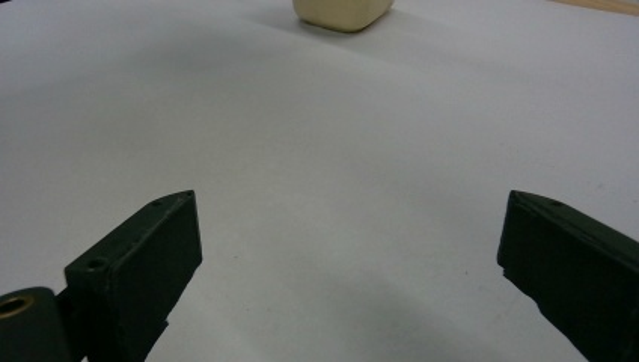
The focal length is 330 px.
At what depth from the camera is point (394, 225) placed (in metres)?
0.160

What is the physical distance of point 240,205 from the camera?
173mm

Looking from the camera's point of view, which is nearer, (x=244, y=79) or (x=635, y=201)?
(x=635, y=201)

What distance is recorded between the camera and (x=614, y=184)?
0.552 feet

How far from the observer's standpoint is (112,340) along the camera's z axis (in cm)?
5.9

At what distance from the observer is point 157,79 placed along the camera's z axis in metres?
0.265

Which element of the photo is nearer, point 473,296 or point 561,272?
point 561,272

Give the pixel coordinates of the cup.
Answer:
(342, 14)

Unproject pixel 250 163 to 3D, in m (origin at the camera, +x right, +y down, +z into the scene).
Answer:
(-0.040, -0.010, 0.194)

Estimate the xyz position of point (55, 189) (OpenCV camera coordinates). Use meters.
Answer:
(-0.154, 0.005, 0.189)

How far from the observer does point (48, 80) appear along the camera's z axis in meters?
0.274

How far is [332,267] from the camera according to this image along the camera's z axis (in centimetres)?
14.7

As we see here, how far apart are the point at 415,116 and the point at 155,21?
299 millimetres

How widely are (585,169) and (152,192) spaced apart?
23.8 centimetres

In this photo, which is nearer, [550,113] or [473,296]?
[473,296]

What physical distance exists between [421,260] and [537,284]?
0.225 feet

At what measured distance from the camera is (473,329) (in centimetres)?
12.6

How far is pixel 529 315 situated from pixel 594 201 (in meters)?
0.077
